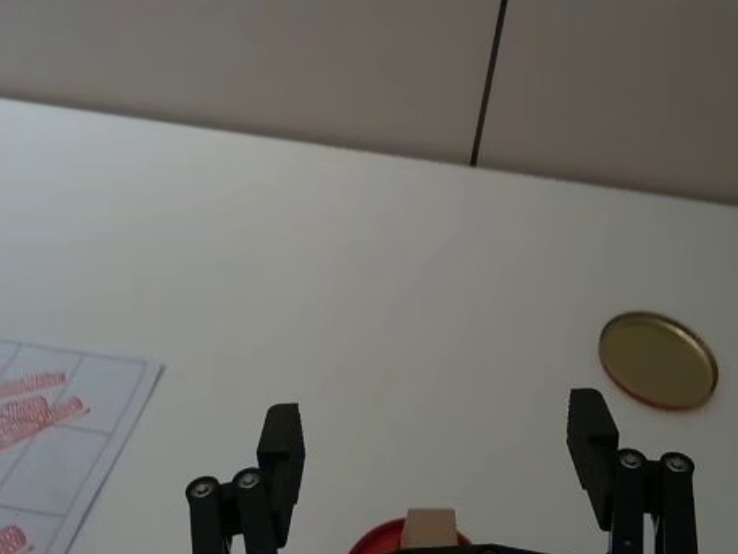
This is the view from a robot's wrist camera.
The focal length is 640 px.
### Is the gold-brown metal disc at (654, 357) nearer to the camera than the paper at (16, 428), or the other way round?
The paper is the nearer one.

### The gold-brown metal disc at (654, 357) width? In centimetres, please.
That'd be about 6.2 centimetres.

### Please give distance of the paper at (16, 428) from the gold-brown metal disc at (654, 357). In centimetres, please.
About 31.0 centimetres.

